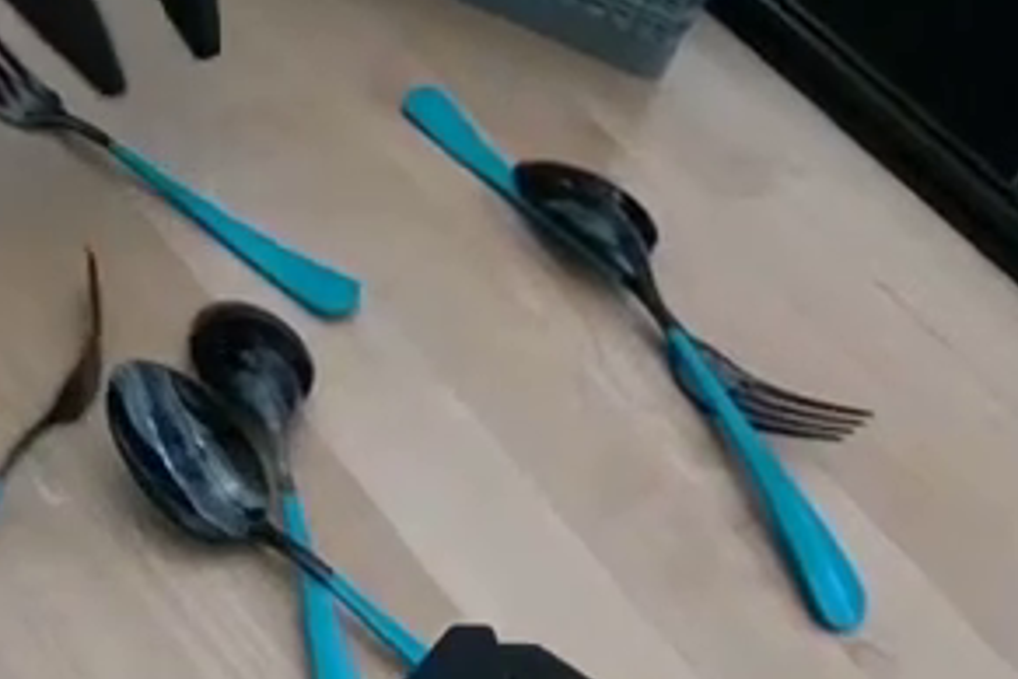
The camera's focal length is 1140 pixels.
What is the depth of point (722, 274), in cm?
41.2
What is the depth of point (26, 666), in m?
0.268
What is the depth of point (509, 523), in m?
0.326
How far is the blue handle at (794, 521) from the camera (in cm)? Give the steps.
Real size ≈ 9.3 cm
Edges: (712, 367), (853, 629)
Apparent size = √((853 − 712)² + (629 − 367)²) = 298 px
Depth = focal length × real size ÷ apparent size = 1140 × 9.3 ÷ 298 = 35.6 cm
